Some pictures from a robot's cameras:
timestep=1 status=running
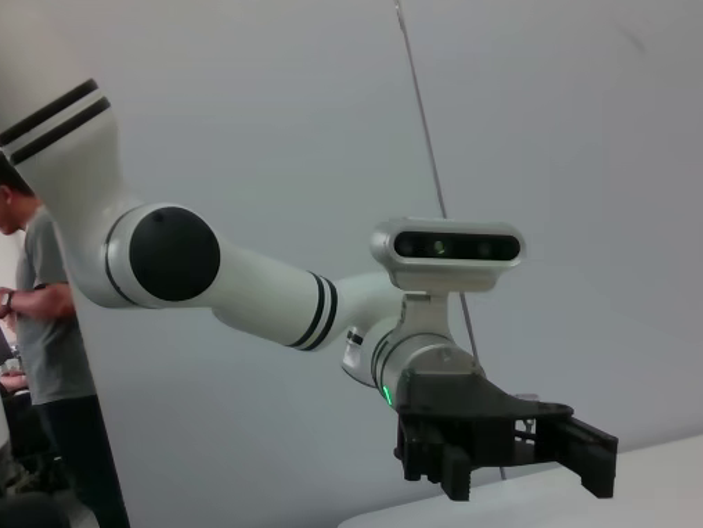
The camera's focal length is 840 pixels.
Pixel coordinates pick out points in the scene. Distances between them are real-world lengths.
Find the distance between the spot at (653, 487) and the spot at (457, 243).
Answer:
39.2 cm
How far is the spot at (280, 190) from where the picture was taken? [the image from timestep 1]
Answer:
88.8 cm
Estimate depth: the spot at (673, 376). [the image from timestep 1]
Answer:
91.3 cm
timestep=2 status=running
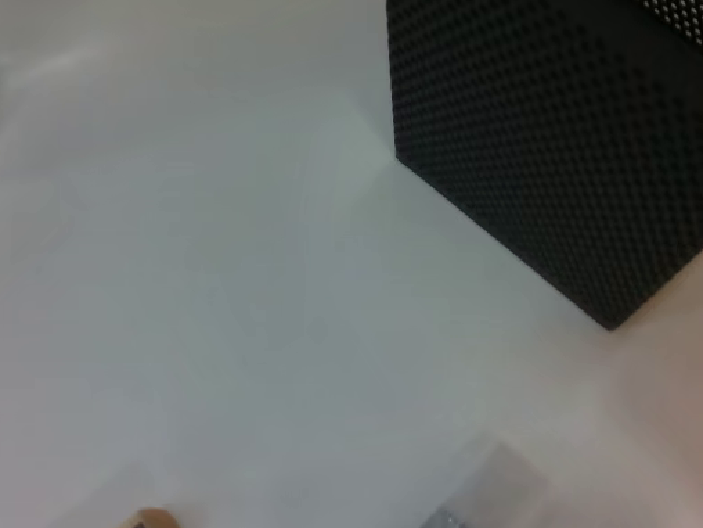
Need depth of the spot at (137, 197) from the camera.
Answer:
22.1 cm
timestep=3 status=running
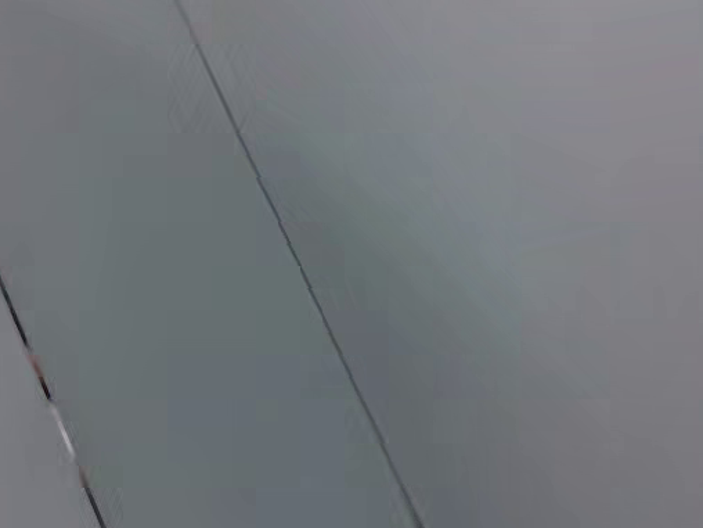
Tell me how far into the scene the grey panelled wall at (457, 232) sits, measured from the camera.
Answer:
54.8 cm
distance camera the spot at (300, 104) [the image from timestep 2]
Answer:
22.5 cm
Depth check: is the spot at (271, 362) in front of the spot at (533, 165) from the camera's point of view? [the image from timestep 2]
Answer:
no
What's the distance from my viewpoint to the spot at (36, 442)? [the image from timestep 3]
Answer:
82.8 cm
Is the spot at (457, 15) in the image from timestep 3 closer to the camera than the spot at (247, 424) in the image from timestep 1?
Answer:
yes
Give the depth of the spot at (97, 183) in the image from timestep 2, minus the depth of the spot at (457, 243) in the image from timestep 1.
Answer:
-32.1 cm
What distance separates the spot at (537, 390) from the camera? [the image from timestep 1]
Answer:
91.0 cm
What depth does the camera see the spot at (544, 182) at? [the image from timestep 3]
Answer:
51.5 cm
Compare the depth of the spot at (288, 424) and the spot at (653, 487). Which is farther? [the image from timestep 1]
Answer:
the spot at (288, 424)
